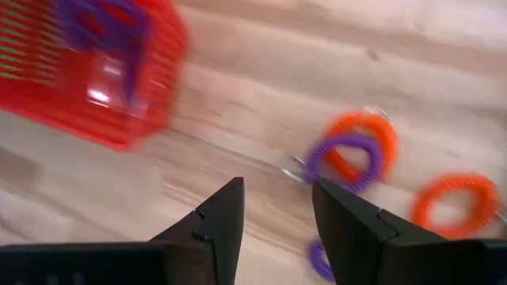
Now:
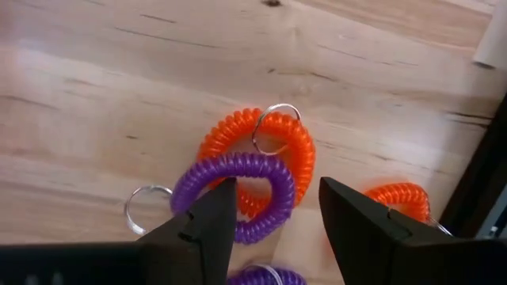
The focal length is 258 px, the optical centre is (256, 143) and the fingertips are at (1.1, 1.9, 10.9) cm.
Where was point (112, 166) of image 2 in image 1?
[270, 141]
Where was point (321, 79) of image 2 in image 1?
[401, 97]
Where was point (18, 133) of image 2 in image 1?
[229, 120]
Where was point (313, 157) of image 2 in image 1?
[398, 147]
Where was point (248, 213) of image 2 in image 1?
[350, 177]
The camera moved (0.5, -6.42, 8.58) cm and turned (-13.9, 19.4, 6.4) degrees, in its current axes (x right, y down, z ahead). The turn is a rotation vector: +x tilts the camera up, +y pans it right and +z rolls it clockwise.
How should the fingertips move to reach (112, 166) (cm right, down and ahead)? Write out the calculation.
Same point in image 1: (270, 141)
Lens distortion: small
With the camera's turn undone = (270, 141) rotated by (13.9, -19.4, -6.4) degrees = (175, 79)
Disparity in y = 79 - 166 = -87 px
Pixels from centre = 79 - 143 = -64 px
Depth = (focal length × move down - pixels from centre × move ahead) / disparity = (258 × (-6.42) - (-64) × 8.58) / (-87) = (-1656.36 - (-549.12)) / (-87) = -1107.24 / (-87) = 12.7 cm
Right of the camera = (x - centre x) × depth / focal length = (112 - 256) × 12.7 / 258 = -7.1 cm
Down from the camera = (y - centre y) × depth / focal length = (166 - 143) × 12.7 / 258 = 1.1 cm
Offset = (right, down, depth) - fingertips = (-7.1, 1.1, 12.7) - (1.1, 1.9, 10.9) = (-8.2, -0.8, 1.8) cm
Between the fingers? no
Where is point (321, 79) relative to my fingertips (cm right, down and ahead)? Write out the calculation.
Same point in image 1: (401, 97)
Lens distortion: small
With the camera's turn undone = (401, 97) rotated by (13.9, -19.4, -6.4) degrees = (299, 27)
Disparity in y = 27 - 79 = -52 px
Pixels from centre = 27 - 143 = -116 px
Depth = (focal length × move down - pixels from centre × move ahead) / disparity = (258 × (-6.42) - (-116) × 8.58) / (-52) = (-1656.36 - (-995.28)) / (-52) = -661.08 / (-52) = 12.7 cm
Right of the camera = (x - centre x) × depth / focal length = (321 - 256) × 12.7 / 258 = 3.2 cm
Down from the camera = (y - centre y) × depth / focal length = (79 - 143) × 12.7 / 258 = -3.2 cm
Offset = (right, down, depth) - fingertips = (3.2, -3.2, 12.7) - (1.1, 1.9, 10.9) = (2.1, -5.1, 1.8) cm
Between the fingers? no
